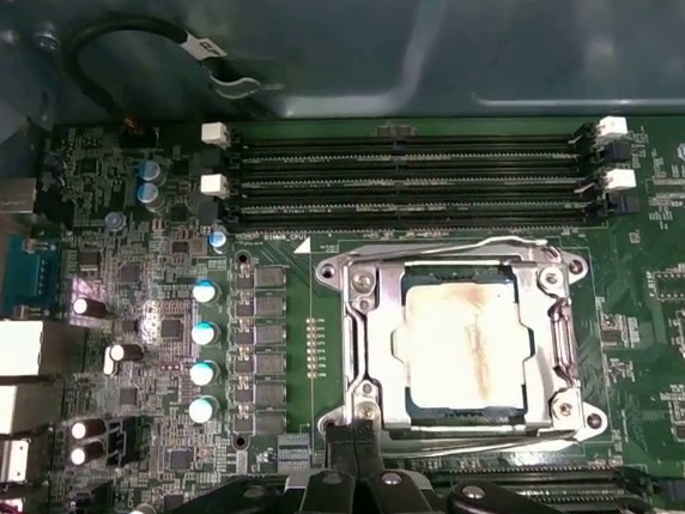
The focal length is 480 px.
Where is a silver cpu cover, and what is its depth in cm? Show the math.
Pixel: (461, 354)
Edge pixels: (344, 352), (574, 341)
Apparent size = sqrt((574 - 344)^2 + (352 - 341)^2) = 230 px
True size: about 8.2 cm
Depth = focal length * true size / apparent size = 480 * 8.2 / 230 = 17.1 cm
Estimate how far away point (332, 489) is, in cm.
10.4
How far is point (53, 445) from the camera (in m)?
0.166
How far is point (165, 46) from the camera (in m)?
0.148
